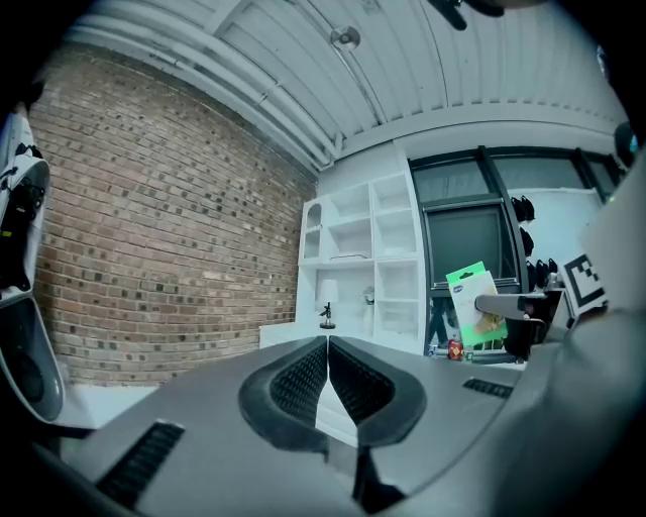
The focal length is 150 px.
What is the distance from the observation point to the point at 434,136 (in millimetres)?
1153

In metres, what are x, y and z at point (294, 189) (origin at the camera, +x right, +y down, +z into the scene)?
(-0.352, -0.788, 1.601)

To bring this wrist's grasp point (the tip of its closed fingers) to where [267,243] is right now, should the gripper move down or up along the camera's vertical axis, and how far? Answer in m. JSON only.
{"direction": "up", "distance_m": 0.194}

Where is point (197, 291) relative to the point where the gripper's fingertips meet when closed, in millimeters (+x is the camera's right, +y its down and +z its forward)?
(-830, 149, 692)

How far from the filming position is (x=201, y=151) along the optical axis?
803 millimetres

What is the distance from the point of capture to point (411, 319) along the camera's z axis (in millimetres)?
1054

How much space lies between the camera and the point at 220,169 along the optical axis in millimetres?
941

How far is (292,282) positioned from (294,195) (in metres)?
0.939

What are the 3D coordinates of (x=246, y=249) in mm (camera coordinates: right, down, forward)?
(-621, -78, 1124)

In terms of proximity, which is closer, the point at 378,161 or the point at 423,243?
the point at 423,243

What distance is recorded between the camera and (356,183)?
1.601 meters

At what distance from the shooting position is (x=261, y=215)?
125.3 centimetres

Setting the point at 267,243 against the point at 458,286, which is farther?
the point at 267,243

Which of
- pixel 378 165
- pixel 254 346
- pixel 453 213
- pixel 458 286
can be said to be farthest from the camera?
pixel 378 165

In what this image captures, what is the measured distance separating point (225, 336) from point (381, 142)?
8.074 ft

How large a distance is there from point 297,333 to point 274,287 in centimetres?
50.2

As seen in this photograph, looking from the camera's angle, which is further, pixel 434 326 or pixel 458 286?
pixel 434 326

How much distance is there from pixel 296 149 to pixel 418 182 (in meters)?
1.481

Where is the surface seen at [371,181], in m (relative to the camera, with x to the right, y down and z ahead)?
(0.366, -0.626, 1.112)

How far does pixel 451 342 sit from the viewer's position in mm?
1082

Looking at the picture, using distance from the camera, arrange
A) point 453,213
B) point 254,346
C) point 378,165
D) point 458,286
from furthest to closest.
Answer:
point 378,165
point 453,213
point 254,346
point 458,286

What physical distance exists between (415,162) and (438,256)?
1.170 m

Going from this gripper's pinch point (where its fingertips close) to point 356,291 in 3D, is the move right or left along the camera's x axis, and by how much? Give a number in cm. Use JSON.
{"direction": "right", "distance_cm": 26.7}

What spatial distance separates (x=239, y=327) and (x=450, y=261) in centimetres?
186.5

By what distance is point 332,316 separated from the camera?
1410 millimetres

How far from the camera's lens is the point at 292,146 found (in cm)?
151.9

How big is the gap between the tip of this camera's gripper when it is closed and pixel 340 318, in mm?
1349
